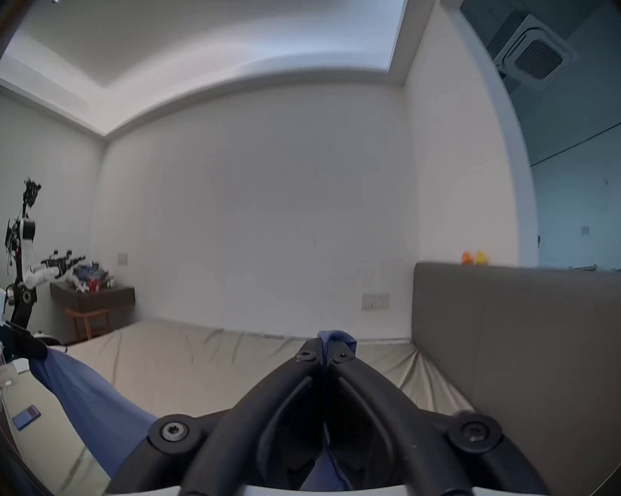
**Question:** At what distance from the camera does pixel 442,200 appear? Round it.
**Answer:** The depth at pixel 442,200 is 3 ft.

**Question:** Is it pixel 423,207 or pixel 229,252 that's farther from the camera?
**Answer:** Of pixel 423,207 and pixel 229,252, the more remote from the camera is pixel 229,252.

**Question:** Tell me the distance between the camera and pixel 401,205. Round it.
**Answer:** Pixel 401,205 lies at roughly 4 ft from the camera.

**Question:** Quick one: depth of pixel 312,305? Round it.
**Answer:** The camera is separated from pixel 312,305 by 4 ft.

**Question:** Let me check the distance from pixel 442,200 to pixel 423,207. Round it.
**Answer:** The vector from pixel 442,200 to pixel 423,207 has a length of 1 ft.

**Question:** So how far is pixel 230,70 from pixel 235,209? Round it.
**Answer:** Going straight from pixel 230,70 to pixel 235,209 covers 4 ft.

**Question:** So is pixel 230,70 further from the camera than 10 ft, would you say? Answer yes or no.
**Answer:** No

